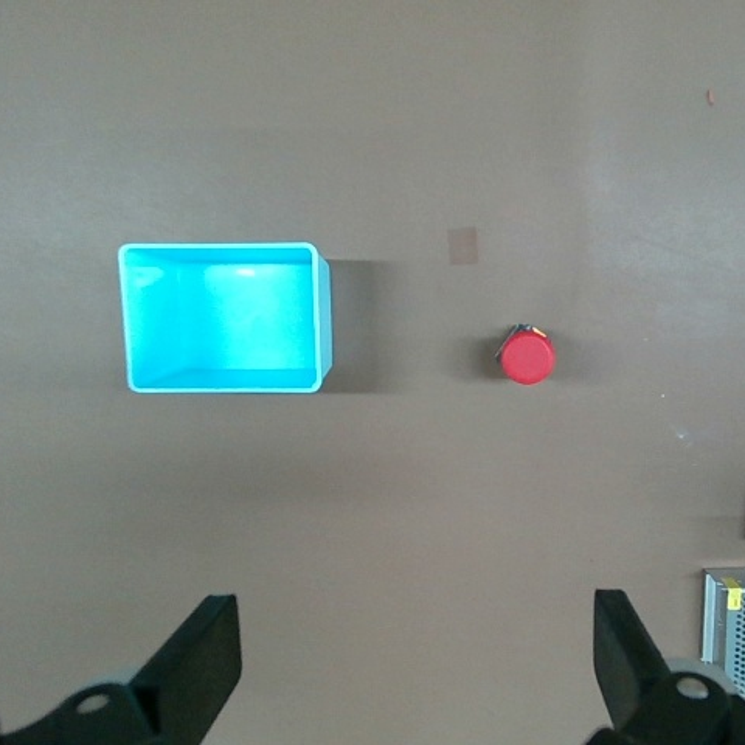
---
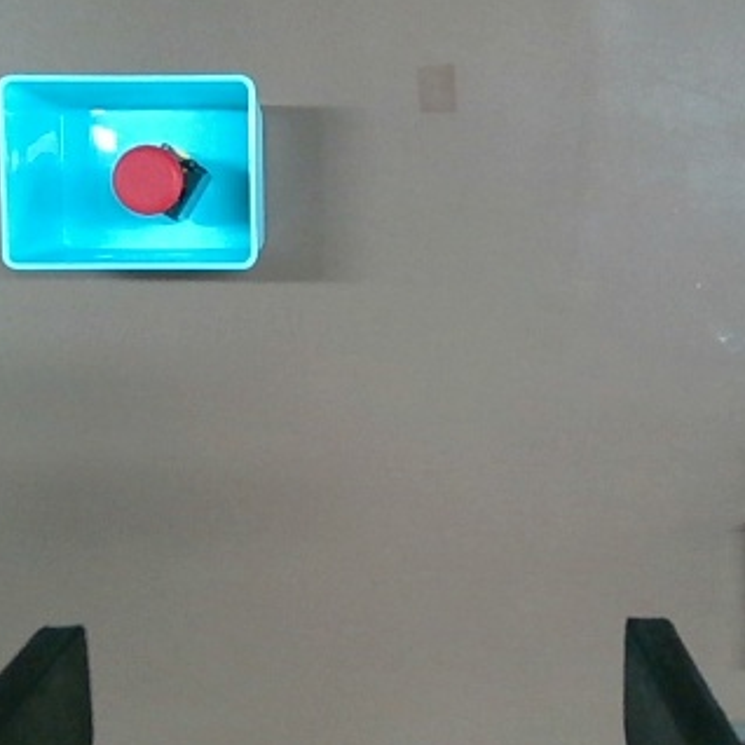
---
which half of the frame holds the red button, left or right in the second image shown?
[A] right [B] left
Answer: [B] left
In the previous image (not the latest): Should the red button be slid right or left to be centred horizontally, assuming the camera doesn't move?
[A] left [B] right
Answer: [A] left
